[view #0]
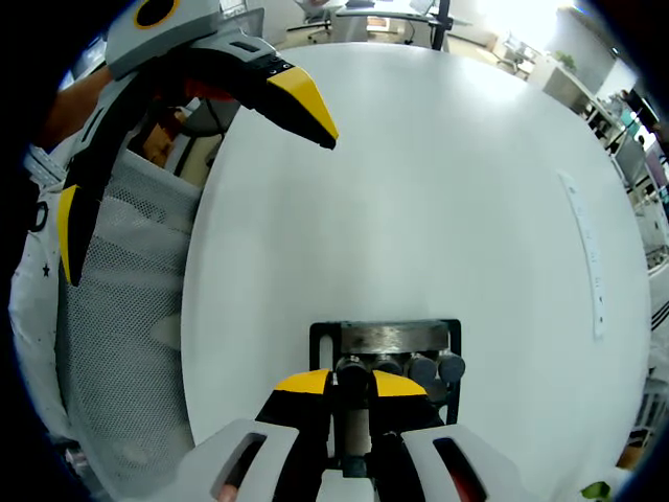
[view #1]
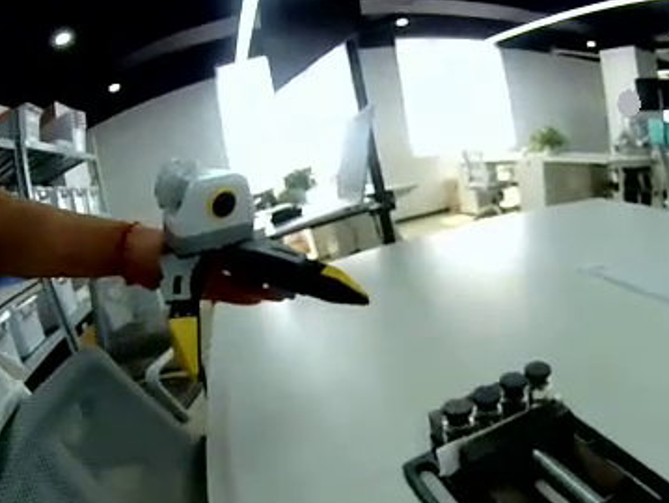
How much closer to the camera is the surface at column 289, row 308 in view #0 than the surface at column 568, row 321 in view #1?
196 mm.
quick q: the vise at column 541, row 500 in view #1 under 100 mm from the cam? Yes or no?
No.
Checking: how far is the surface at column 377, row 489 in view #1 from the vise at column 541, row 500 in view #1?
120 mm.
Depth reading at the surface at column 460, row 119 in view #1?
4867 mm.
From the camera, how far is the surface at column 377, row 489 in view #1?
240 mm.
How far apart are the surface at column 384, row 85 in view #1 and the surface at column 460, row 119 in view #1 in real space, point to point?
1107 mm.
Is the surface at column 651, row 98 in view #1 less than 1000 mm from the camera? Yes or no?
No.
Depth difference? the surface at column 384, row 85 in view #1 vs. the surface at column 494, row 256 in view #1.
3973 mm.
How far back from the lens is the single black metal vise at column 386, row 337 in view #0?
145 mm.
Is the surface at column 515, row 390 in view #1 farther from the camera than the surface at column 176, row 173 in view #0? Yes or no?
No.
